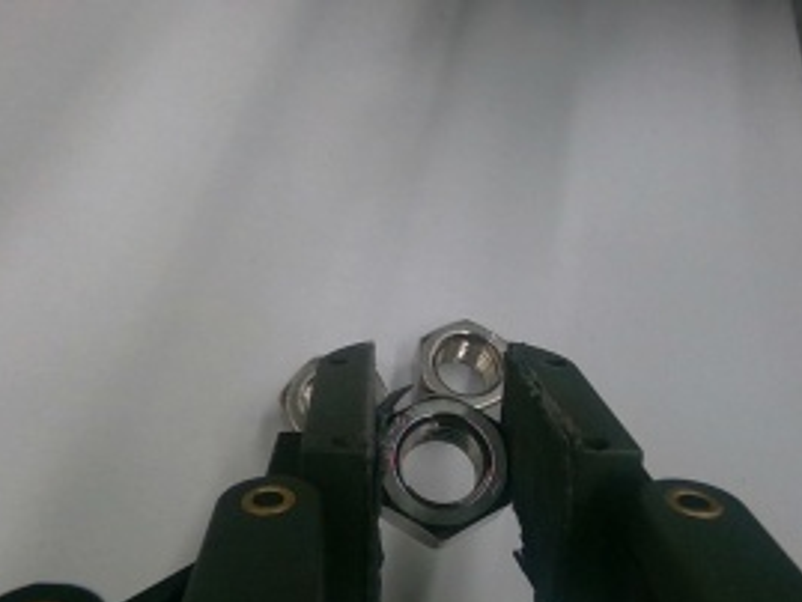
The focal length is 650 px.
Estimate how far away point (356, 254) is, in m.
0.164
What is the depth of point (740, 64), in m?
0.215
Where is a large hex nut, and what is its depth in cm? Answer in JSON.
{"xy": [439, 421], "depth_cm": 10.1}
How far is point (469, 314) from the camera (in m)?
0.158
